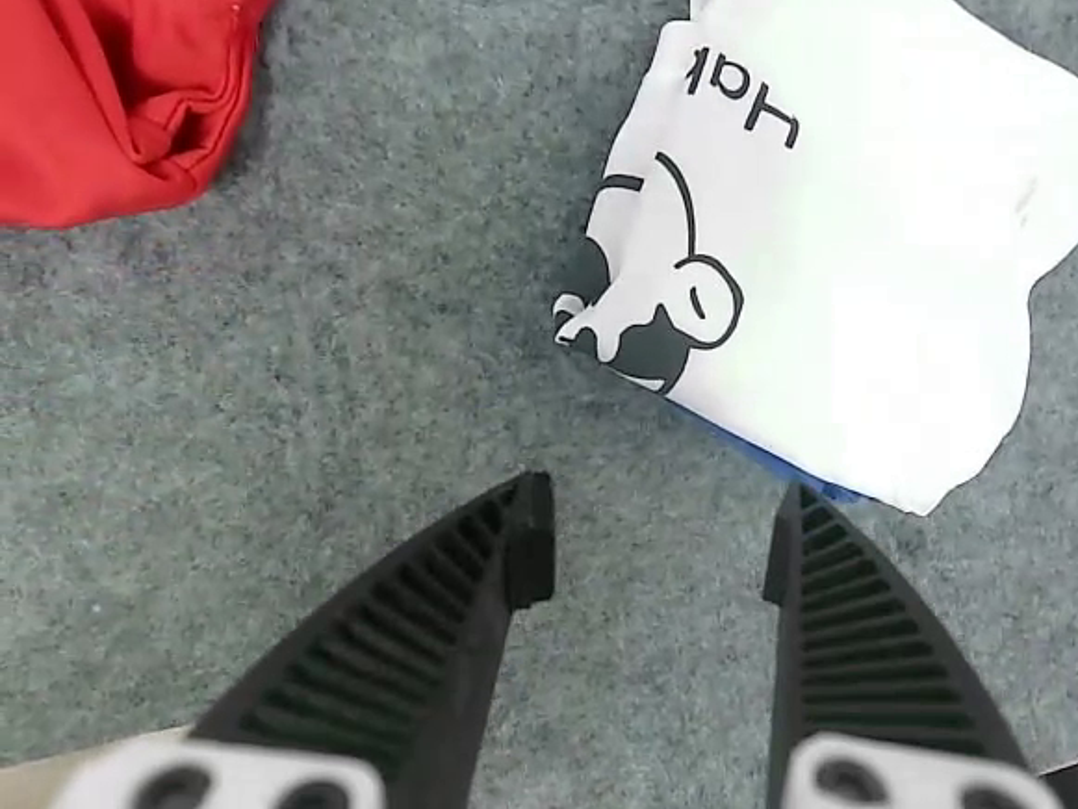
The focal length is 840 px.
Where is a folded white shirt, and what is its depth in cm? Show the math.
Location: (874, 251)
Endpoints: (631, 110), (1031, 290)
Apparent size = √((1031 − 631)² + (290 − 110)²) = 439 px
Physical size ≈ 14.0 cm
Depth = focal length × physical size ÷ apparent size = 840 × 14.0 ÷ 439 = 26.8 cm
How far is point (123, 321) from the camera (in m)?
0.255
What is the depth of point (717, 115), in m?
0.255
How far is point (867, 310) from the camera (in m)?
0.255
